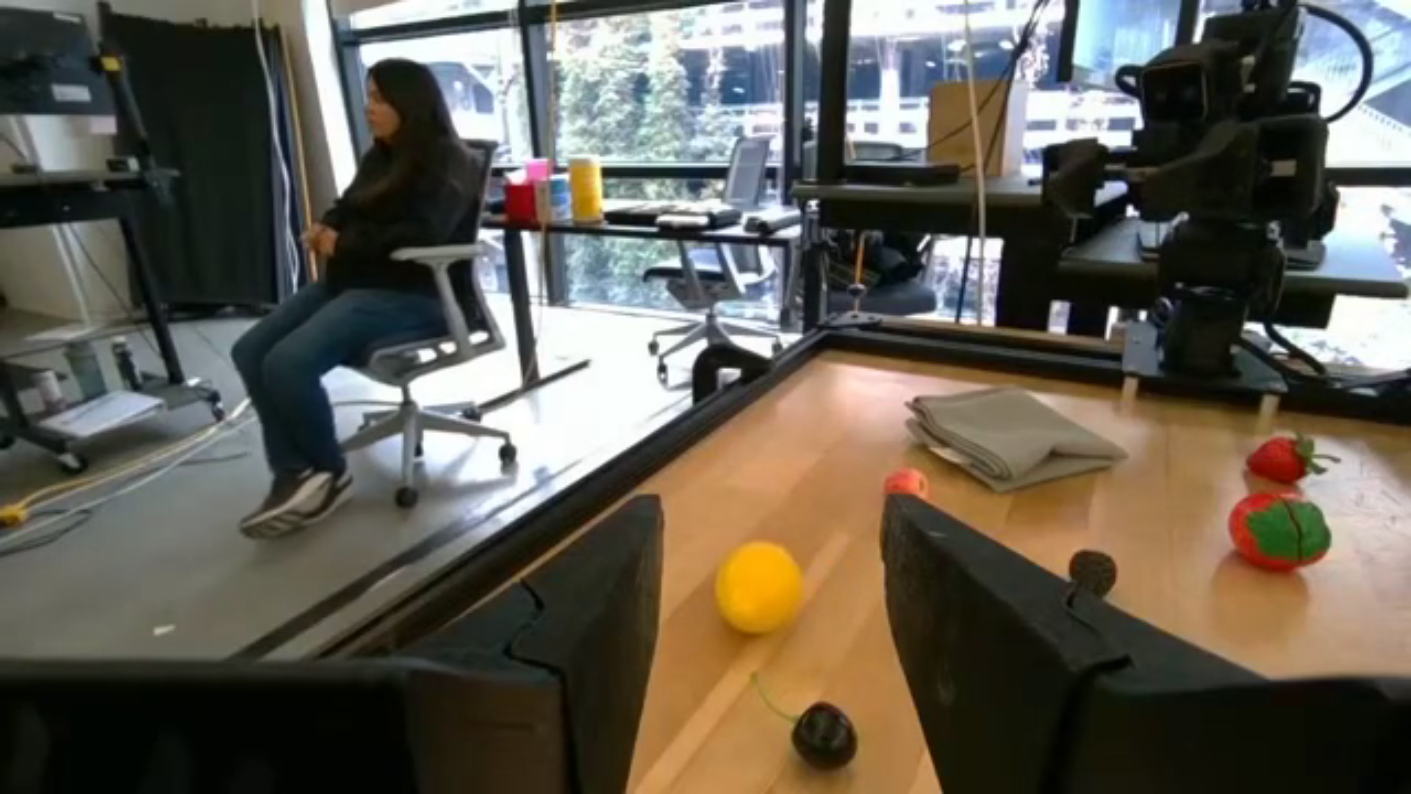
- Width of the yellow lemon please. Report lengths in centimetres. Leave out the unit.
= 4.3
- If I'm looking through this camera, how far away is the yellow lemon? Report lengths in centimetres. Leave out the unit.
= 35.3
- Now find how far the yellow lemon at pixel x=761, y=576 is from the green stem at pixel x=777, y=709. Report lengths in centimetres. Leave out the unit.
= 6.2
